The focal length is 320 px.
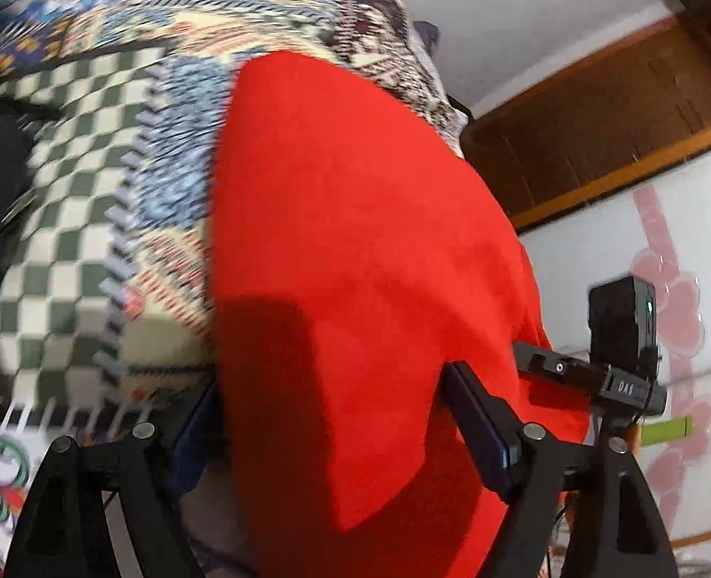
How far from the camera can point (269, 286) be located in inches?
3.66

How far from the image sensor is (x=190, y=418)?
0.075 m

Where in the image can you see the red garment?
(356, 269)

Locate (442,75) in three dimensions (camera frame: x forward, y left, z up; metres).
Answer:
(1.502, -0.522, 1.227)

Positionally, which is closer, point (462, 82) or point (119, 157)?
point (119, 157)

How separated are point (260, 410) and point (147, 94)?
0.513ft

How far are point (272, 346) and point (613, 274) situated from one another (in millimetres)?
1213

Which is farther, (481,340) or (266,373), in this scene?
(481,340)

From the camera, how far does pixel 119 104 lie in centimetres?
10.8

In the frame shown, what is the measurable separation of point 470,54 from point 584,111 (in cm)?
73.0

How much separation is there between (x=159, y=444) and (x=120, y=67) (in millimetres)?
185

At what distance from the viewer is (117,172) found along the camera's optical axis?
103 mm

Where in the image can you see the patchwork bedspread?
(80,196)

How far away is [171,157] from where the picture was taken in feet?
0.378

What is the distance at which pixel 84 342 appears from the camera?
0.079 metres

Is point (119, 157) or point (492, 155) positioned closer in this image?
point (119, 157)

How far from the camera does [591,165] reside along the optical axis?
1.298m

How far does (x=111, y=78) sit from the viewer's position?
106 millimetres

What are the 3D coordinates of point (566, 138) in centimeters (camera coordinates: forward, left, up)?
(138.7, -122.1, 84.5)
